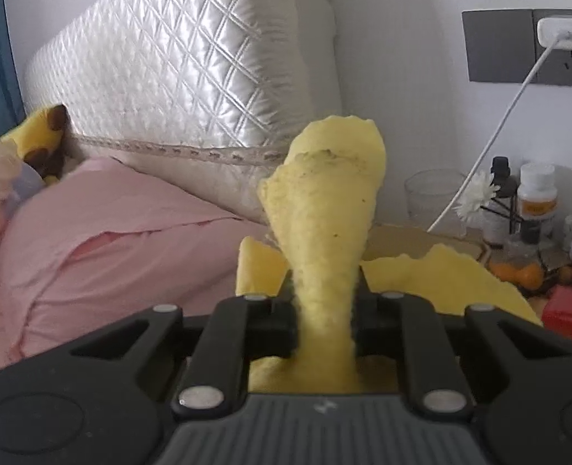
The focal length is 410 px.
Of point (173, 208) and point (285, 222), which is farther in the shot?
point (173, 208)

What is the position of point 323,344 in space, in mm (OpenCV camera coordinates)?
(8, 26, 93)

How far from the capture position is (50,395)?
0.058 meters

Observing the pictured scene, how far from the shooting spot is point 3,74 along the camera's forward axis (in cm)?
154.8

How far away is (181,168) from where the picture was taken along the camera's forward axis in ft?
2.183

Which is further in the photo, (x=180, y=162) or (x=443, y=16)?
(x=180, y=162)

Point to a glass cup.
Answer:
[435, 193]

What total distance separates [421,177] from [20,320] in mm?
570

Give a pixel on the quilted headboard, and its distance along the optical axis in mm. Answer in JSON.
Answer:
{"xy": [190, 75], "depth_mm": 553}

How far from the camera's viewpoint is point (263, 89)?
47.5 cm

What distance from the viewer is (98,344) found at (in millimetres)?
76

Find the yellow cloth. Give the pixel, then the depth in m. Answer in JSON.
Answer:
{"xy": [327, 235], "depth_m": 0.115}

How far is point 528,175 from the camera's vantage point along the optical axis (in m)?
0.398

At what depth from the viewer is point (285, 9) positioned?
0.435m

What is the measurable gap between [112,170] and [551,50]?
2.510ft

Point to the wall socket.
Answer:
[534, 51]

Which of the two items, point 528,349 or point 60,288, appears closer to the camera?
point 528,349

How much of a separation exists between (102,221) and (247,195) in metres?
0.209

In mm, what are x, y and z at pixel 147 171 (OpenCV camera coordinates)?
(-268, -112, 761)

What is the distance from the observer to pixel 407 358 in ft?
0.229

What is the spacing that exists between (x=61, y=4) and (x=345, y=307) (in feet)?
4.668
